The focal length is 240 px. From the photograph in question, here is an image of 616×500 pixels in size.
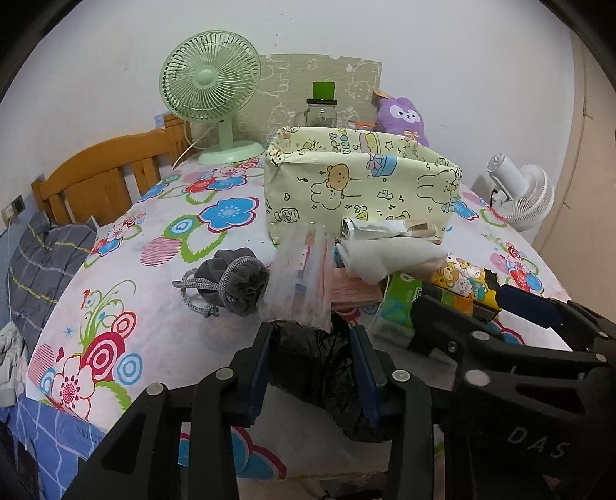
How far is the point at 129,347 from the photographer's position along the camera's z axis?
147 mm

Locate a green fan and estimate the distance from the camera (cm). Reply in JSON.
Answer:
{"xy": [210, 92], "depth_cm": 33.8}

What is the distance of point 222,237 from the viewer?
25.8 centimetres

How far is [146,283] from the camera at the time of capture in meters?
0.20

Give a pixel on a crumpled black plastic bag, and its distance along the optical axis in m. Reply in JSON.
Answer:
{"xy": [320, 369], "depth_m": 0.099}

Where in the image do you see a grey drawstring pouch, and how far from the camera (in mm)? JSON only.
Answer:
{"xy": [231, 281], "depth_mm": 161}

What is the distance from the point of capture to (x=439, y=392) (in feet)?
0.21

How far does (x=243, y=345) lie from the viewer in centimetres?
16.0

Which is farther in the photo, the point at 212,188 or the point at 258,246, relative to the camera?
the point at 212,188

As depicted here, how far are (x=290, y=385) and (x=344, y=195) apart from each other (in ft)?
0.54

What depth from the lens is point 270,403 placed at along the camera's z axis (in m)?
0.13

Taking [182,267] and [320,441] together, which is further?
[182,267]

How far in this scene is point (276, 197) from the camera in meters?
0.20

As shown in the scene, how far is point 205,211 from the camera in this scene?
1.003ft

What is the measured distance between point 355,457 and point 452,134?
890 mm

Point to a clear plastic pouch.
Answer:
(304, 269)

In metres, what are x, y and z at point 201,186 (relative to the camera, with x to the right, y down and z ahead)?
(-0.201, -0.152, 0.384)

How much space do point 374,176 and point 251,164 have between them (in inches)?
14.10

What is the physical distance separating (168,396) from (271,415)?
8.2cm

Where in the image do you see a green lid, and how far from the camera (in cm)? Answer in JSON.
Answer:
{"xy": [324, 90], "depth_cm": 43.3}

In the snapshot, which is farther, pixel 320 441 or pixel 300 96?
pixel 300 96

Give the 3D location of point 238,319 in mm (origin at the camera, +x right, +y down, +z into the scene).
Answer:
(-57, 40, 177)
